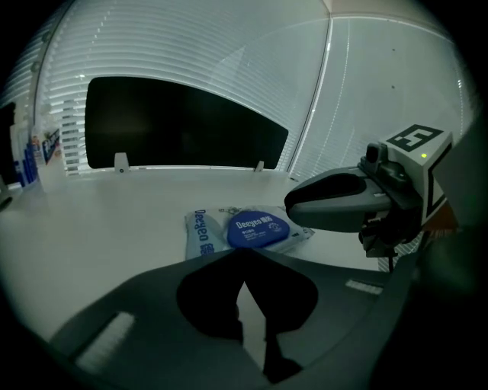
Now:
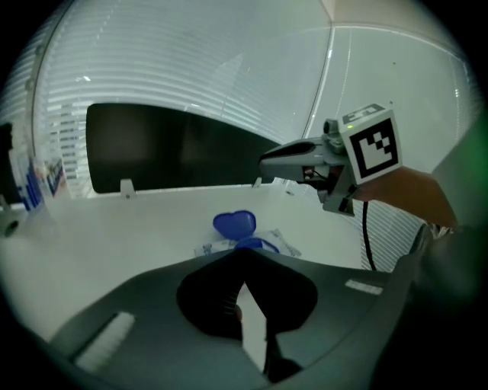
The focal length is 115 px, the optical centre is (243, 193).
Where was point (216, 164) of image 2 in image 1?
[216, 143]
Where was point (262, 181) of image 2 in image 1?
[265, 166]
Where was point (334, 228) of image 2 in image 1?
hidden
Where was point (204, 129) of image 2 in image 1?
[205, 106]
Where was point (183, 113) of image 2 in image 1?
[184, 88]
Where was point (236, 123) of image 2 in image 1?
[238, 104]
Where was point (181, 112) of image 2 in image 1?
[183, 87]
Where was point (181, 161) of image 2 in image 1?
[180, 137]
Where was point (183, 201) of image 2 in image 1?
[180, 178]
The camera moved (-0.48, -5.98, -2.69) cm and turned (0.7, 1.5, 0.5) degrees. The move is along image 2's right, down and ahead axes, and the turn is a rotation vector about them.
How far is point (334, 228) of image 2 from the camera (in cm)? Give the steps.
In image 1: hidden, so can't triangulate
Estimated depth ≈ 43.2 cm
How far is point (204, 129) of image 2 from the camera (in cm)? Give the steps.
In image 1: (205, 106)
Lens distortion: too large to triangulate
Estimated depth ≈ 30.3 cm
